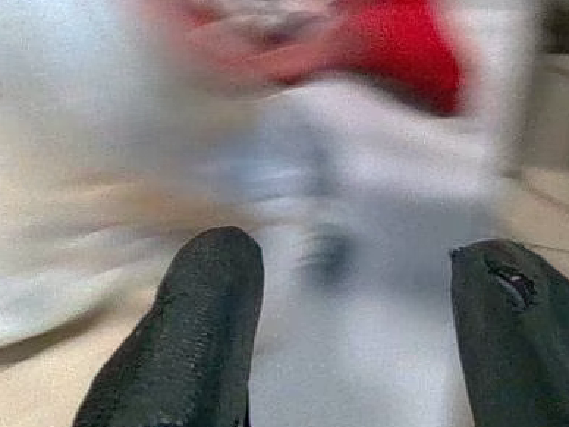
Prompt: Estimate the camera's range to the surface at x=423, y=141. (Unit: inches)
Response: 11.4 in.

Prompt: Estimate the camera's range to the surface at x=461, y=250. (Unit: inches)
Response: 3.7 in.

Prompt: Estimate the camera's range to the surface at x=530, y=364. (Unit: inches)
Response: 2.7 in.

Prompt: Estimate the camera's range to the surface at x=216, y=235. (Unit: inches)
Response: 3.6 in.

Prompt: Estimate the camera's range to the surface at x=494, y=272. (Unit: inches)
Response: 3.2 in.

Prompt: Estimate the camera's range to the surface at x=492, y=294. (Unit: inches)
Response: 3.1 in.

